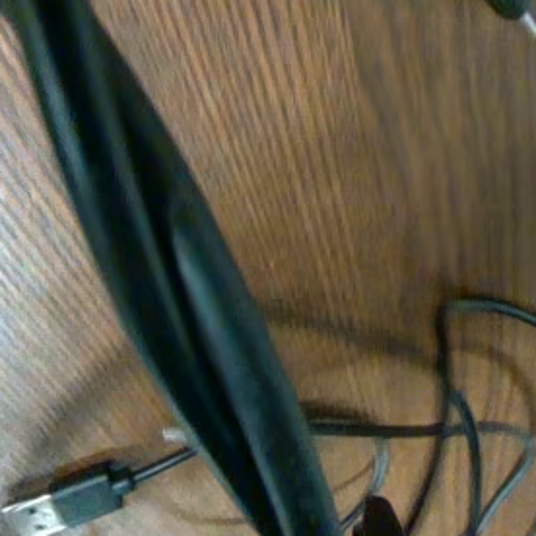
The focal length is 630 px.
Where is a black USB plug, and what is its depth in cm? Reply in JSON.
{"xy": [84, 496], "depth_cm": 18.6}
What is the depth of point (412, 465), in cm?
25.7
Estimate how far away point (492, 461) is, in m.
0.283
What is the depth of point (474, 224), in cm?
17.0
